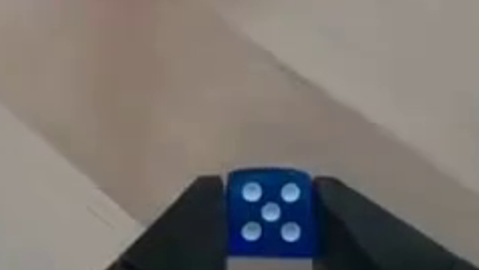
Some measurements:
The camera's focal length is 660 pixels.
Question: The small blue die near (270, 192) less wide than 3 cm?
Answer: yes

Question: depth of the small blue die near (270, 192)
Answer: 9.5 cm

